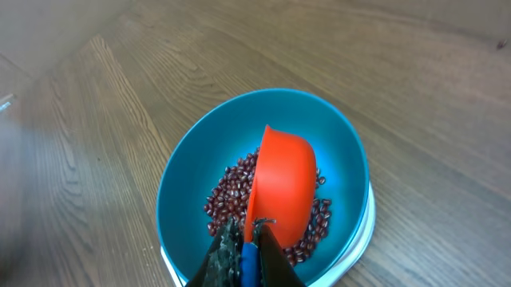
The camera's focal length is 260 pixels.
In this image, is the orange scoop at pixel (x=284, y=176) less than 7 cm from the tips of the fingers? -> yes
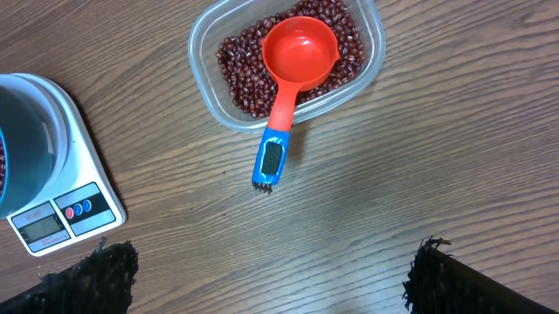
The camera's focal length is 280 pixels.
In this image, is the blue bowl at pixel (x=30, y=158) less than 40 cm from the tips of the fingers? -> yes
